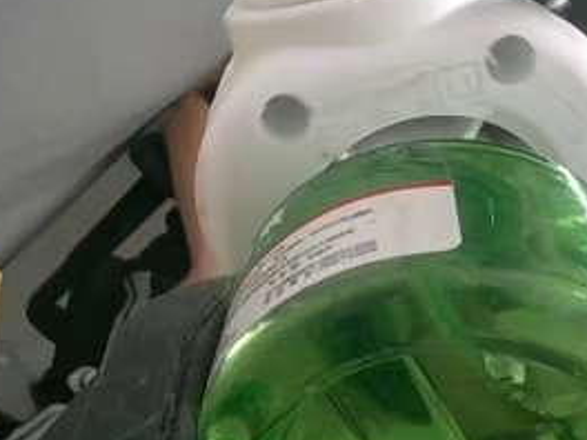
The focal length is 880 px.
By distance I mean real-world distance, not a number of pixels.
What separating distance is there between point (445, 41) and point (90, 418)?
0.204 ft

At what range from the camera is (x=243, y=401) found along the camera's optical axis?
69 millimetres

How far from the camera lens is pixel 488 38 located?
104 mm

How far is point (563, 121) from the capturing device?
0.343ft

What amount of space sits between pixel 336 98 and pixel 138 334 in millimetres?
43

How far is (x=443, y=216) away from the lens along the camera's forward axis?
0.072m

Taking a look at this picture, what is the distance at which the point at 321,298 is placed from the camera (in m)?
0.067

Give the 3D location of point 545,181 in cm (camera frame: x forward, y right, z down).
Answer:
(8.1, 2.4, -0.4)

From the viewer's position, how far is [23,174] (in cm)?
98.4

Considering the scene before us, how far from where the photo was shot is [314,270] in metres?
0.071

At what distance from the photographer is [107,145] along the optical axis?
102.0 centimetres

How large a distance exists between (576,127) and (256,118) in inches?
1.54

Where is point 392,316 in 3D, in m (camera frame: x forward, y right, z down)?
(0.066, 0.008, 0.007)

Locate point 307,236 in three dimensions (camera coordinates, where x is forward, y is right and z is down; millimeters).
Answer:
(76, 1, 1)

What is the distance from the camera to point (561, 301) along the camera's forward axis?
6.4cm
